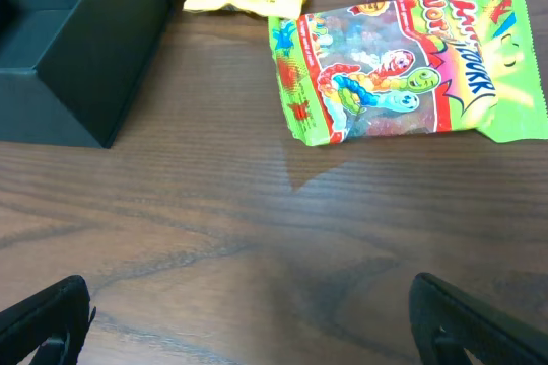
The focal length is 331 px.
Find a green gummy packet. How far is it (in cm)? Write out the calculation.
Location: (409, 71)
Opposite edges: (276, 74), (536, 70)
Size in the image = sqrt((536 - 276)^2 + (74 - 70)^2) = 260 px
True size: about 16.5 cm
Distance from the camera = focal length * true size / size in the image = 331 * 16.5 / 260 = 21.0 cm
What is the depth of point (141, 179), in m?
0.232
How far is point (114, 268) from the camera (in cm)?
20.2
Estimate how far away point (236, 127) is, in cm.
24.1
